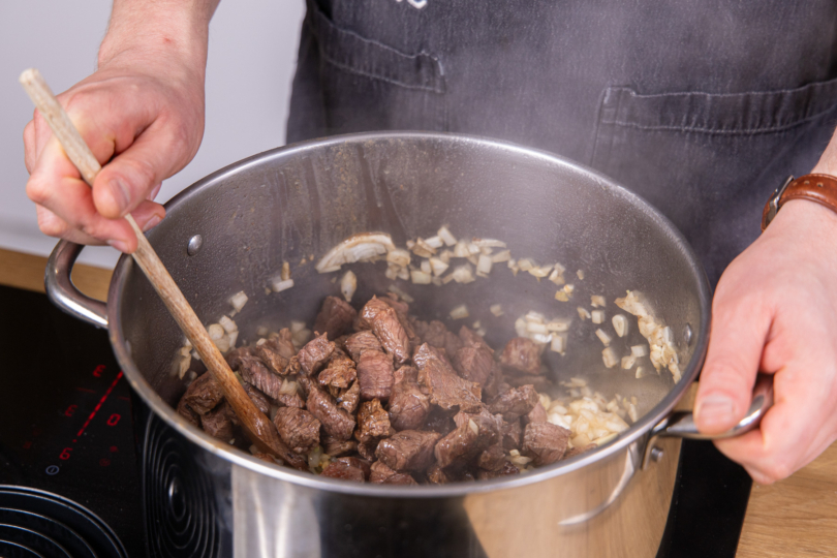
the pot rim or the wooden spoon nearer to camera
Options: the pot rim | the wooden spoon
the pot rim
If I'm looking through this camera, how far away is the spot at pixel (393,273)?
Options: 63.4 centimeters | 30.7 centimeters | 131.1 centimeters
63.4 centimeters
Please give distance of the wooden spoon located at (162,279) from the pot rim located at (413,491).
Options: 39.4 centimeters | 11.6 centimeters | 26.2 centimeters | 17.4 centimeters
17.4 centimeters
Determine whether the spot at pixel (551,125) or the beef cube located at (408,450) is closer to the camera.
Options: the spot at pixel (551,125) | the beef cube located at (408,450)
the beef cube located at (408,450)
